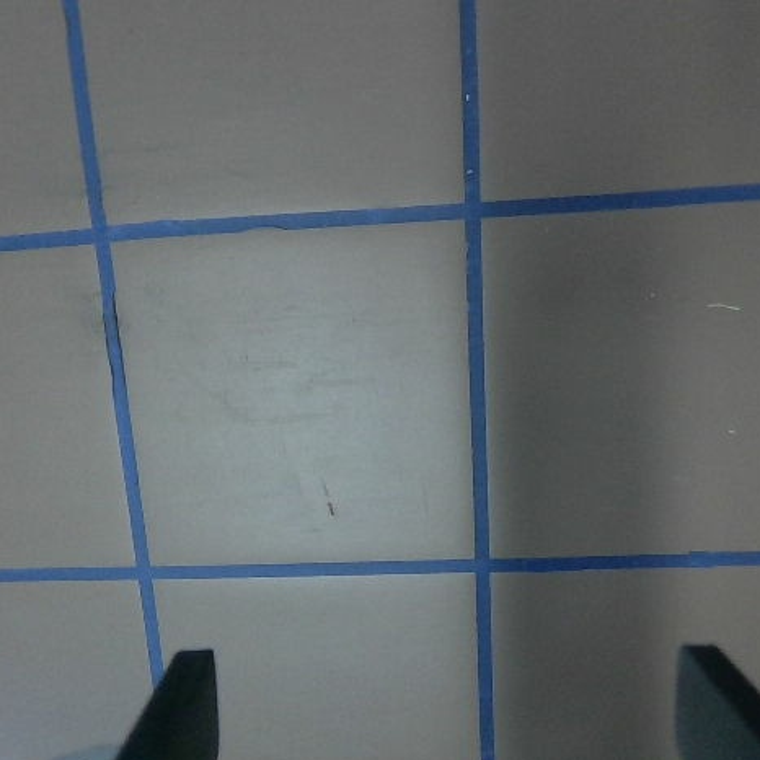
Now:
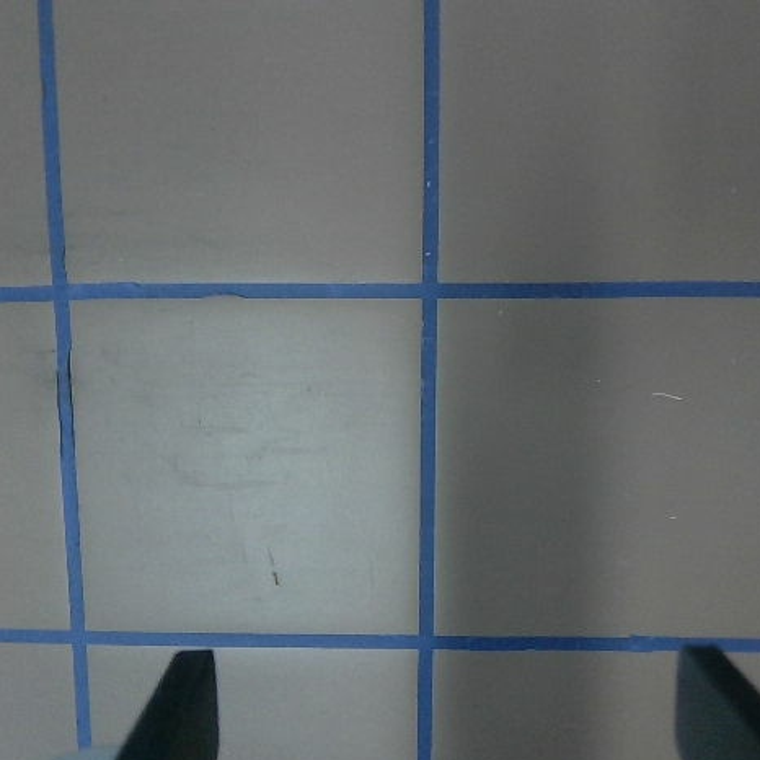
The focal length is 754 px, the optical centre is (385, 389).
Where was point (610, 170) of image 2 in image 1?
[660, 69]
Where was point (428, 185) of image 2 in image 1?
[466, 98]
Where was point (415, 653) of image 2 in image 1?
[471, 576]
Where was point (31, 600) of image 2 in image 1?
[96, 539]
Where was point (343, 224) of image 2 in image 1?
[380, 146]
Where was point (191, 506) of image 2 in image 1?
[244, 441]
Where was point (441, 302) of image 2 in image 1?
[484, 222]
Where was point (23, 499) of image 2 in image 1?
[81, 442]
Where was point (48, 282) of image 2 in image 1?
[87, 225]
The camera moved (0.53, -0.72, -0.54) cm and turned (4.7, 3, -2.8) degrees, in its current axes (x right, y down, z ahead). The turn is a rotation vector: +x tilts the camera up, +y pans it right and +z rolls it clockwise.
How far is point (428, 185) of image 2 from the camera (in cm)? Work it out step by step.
In image 1: (466, 98)
Lens distortion: small
Corrected for the turn = (466, 98) rotated by (-4.7, -3, 2.8) degrees = (437, 171)
Shift in y = 171 - 185 = -14 px
Pixels from centre = 171 - 389 = -218 px
Depth = (focal length * move down - pixels from centre * move ahead) / shift = (754 * (-0.72) - (-218) * (-0.54)) / (-14) = (-542.88 - 117.72) / (-14) = -660.6 / (-14) = 47.2 cm
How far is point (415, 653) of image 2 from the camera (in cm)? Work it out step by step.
In image 1: (471, 576)
Lens distortion: small
Corrected for the turn = (471, 576) rotated by (-4.7, -3, 2.8) degrees = (422, 645)
Shift in y = 645 - 653 = -8 px, too small to triangulate
Depth ≈ 51.7 cm
